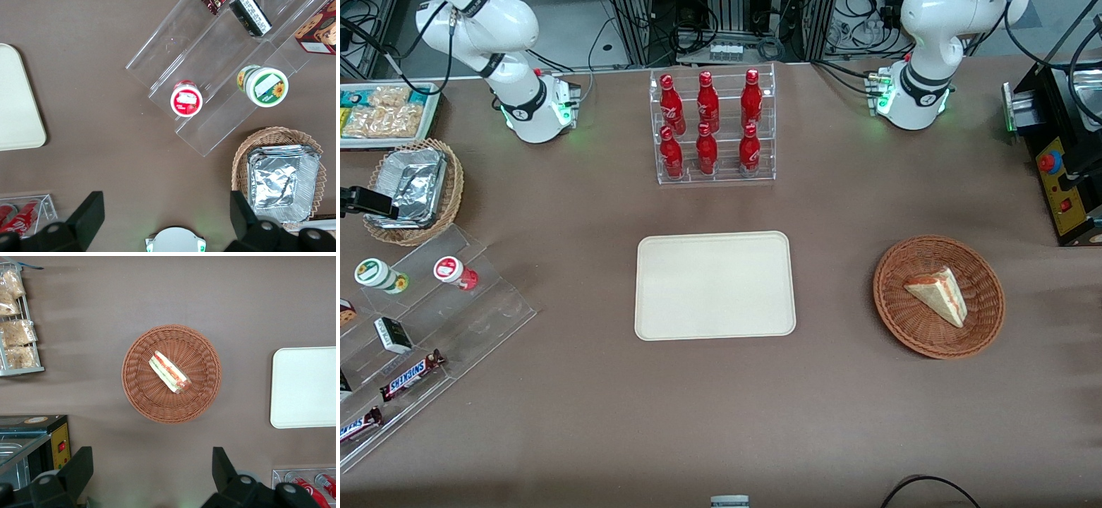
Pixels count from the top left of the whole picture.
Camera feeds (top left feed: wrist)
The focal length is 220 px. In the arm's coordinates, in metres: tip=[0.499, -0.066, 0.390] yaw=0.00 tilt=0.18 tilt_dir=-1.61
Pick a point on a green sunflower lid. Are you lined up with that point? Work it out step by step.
Green sunflower lid: pixel (263, 85)
Spot straight below the gripper: (176, 109)
Error right in the picture: about 0.122 m
Error up in the picture: about 0.047 m
Picture right, in the arm's axes = (cos(yaw), sin(yaw)) = (cos(0.00), sin(0.00)) = (1.000, 0.000)
Picture up, in the arm's axes = (-sin(yaw), cos(yaw)) = (0.000, 1.000)
Move = error right * picture right + error up * picture up = 0.122 * (1.000, 0.000) + 0.047 * (0.000, 1.000) = (0.122, 0.047) m
Target = tip + move = (0.499, -0.066) + (0.122, 0.047) = (0.621, -0.019) m
Length of the move = sqrt(0.122^2 + 0.047^2) = 0.131 m
Lined up (within 0.02 m)? 0.131 >= 0.02, so no
